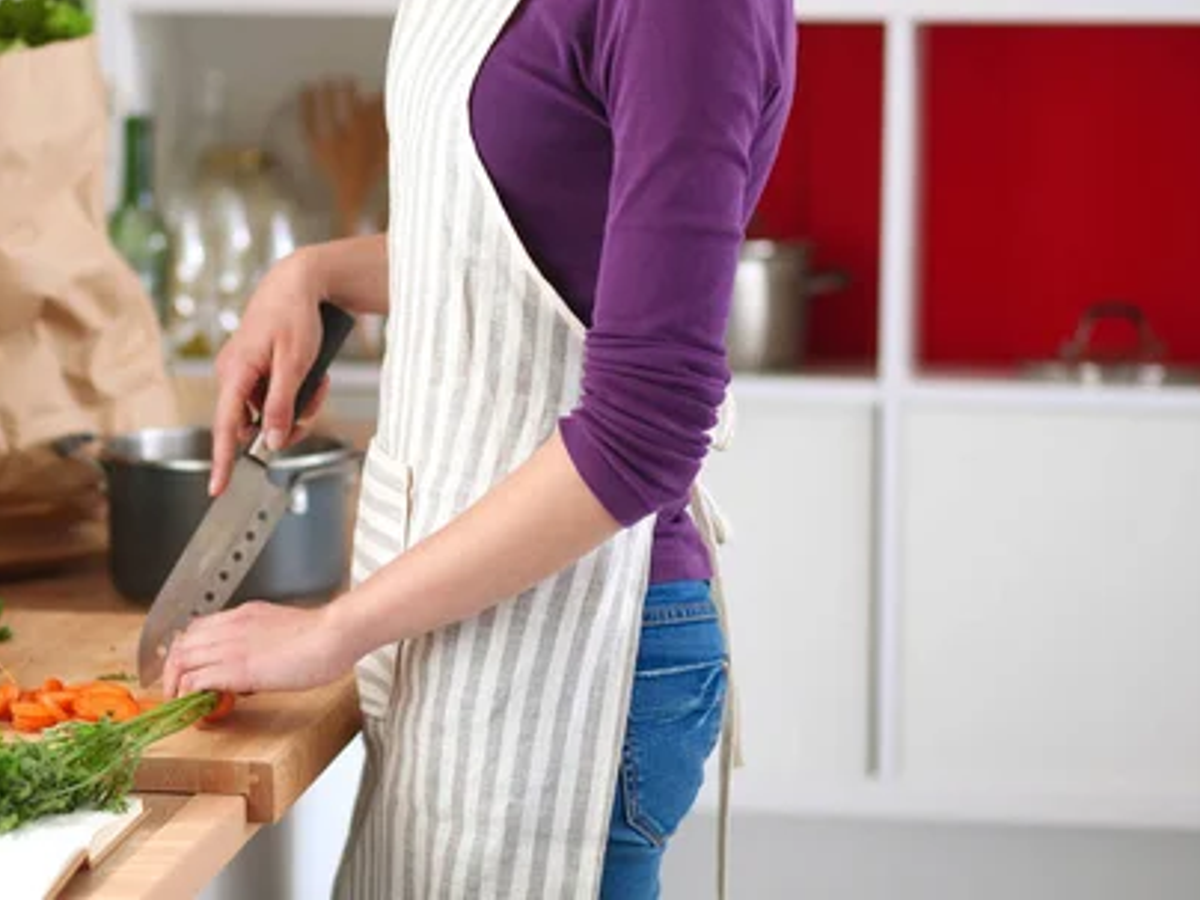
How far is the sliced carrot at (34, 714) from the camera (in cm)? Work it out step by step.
Edges: (10, 721), (65, 717)
Real size: about 3.6 cm
Size in pixels = sqrt((65 - 10)^2 + (721 - 717)^2) = 55 px
Focal length: about 3860 px
Distance = focal length * real size / size in pixels = 3860 * 3.6 / 55 = 252.7 cm
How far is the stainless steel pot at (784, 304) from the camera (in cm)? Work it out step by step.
Edges: (788, 240), (788, 369)
Real size: about 14.6 cm
Size in pixels = 369 - 240 = 129 px
Distance = focal length * real size / size in pixels = 3860 * 14.6 / 129 = 436.9 cm
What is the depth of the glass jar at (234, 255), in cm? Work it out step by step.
Edges: (211, 147), (211, 357)
Real size: about 23.7 cm
Size in pixels = 357 - 147 = 210 px
Distance = focal length * real size / size in pixels = 3860 * 23.7 / 210 = 435.6 cm
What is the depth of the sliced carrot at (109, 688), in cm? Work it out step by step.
Edges: (81, 684), (138, 691)
Real size: about 3.8 cm
Size in pixels = sqrt((138 - 81)^2 + (691 - 684)^2) = 57 px
Distance = focal length * real size / size in pixels = 3860 * 3.8 / 57 = 257.3 cm
